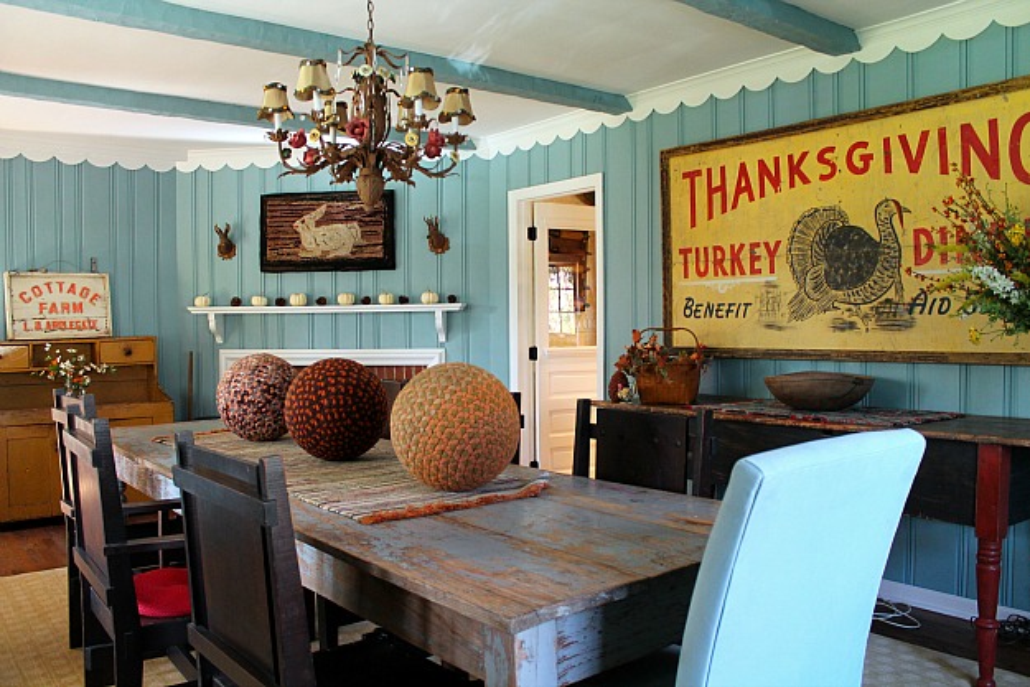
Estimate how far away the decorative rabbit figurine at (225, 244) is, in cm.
607.0
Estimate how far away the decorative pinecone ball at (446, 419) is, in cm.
188.7
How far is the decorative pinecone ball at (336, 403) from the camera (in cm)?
230.5
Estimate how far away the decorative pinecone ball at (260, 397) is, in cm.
262.3
